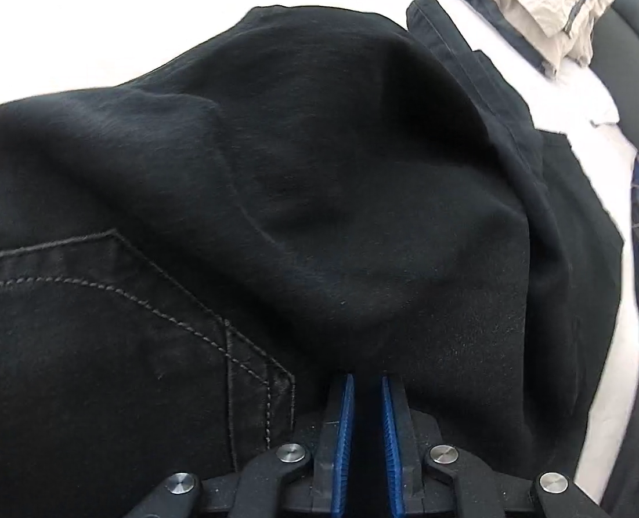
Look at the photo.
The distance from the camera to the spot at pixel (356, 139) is 13.3 cm.
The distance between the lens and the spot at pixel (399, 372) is 11.0 cm.
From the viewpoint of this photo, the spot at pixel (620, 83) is 92.1 cm away.
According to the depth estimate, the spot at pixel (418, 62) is 12.8 cm from the camera.
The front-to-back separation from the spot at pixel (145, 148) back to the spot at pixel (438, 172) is 6.1 cm.
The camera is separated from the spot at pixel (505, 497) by 5.7 cm.
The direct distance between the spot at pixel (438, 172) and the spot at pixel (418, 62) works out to 5.0 cm.
